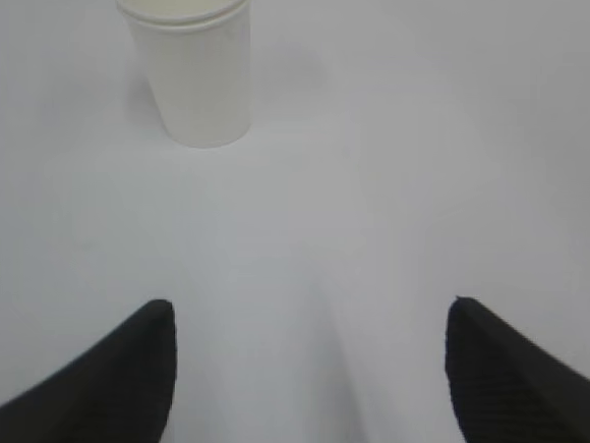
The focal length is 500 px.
Order the point at 574,314 and the paper cup @ 190,64 by distance to the camera: which is closest?

The point at 574,314.

Please tell me the depth of the point at 540,153 as seen from the camera.

Its depth is about 27.3 centimeters.

How much distance lies between the paper cup @ 190,64 and the point at 540,153, point to point?

Roughly 19.2 centimeters.

Find the real distance, not the image one, between the point at 46,323 and the point at 317,31.

Close to 27.1 centimeters.

Camera distance of the point at 327,12?

Its depth is about 38.8 centimeters.

What depth would a depth sensor at the camera report for the point at 294,235?

Around 24.1 centimeters.

What is the distance between the camera and the point at 551,387?

It's about 7.7 centimeters away.

